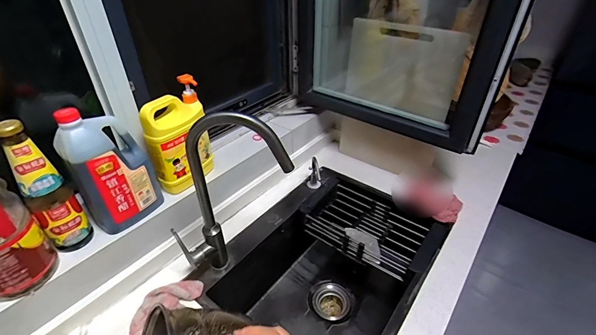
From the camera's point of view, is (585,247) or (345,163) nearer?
(345,163)

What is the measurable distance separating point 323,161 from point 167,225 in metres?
0.528

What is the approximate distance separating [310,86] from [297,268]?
62.2 cm

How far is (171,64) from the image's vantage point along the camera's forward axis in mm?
1115

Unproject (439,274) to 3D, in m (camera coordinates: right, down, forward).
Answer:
(0.329, 0.248, 0.742)

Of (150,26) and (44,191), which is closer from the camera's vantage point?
(44,191)

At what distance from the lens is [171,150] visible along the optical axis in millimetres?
709

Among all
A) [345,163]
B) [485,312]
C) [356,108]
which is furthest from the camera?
[485,312]

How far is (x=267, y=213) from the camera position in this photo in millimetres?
891

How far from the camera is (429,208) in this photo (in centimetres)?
90.8

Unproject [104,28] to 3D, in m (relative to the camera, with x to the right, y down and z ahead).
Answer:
(-0.368, -0.264, 0.607)

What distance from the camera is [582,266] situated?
1.402 meters

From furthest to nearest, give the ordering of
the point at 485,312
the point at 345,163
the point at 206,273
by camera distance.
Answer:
the point at 485,312
the point at 345,163
the point at 206,273

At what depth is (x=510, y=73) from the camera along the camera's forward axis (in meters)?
1.120

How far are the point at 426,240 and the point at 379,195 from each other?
19.0 centimetres

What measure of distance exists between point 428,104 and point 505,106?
24.2cm

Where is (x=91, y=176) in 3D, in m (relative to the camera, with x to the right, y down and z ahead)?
(-0.376, 0.016, 0.580)

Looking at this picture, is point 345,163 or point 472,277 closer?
point 345,163

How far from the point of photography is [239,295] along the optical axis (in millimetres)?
853

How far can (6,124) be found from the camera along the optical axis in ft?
1.643

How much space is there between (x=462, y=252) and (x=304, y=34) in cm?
77.1

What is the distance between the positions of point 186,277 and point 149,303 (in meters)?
0.098

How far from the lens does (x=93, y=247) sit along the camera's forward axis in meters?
0.663
